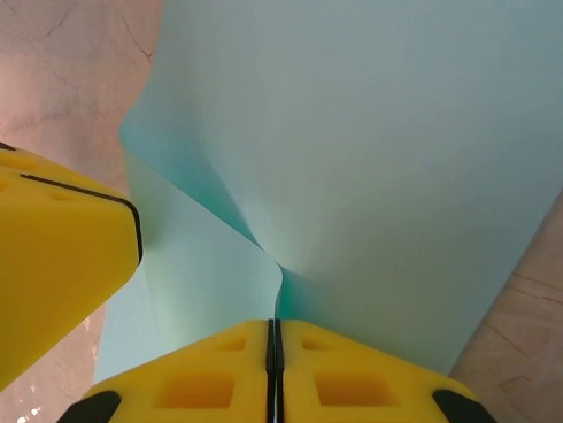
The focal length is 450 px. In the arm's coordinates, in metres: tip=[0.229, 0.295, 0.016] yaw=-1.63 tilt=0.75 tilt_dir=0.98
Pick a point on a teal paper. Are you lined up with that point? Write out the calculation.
Teal paper: pixel (390, 74)
Going straight down, the gripper lands at: (294, 331)
Offset right in the picture ~ 0.022 m
Offset up in the picture ~ 0.053 m
Picture right, in the arm's axes = (cos(yaw), sin(yaw)) = (cos(-1.63), sin(-1.63)) = (-0.059, -0.998)
Picture up, in the arm's axes = (-sin(yaw), cos(yaw)) = (0.998, -0.059)
Move = offset right * picture right + offset up * picture up = 0.022 * (-0.059, -0.998) + 0.053 * (0.998, -0.059) = (0.052, -0.025) m
New position = tip + move = (0.229, 0.295) + (0.052, -0.025) = (0.281, 0.270) m
Distance to move = sqrt(0.052**2 + (-0.025)**2) = 0.058 m
Lined up (within 0.02 m)? 0.058 >= 0.02, so no
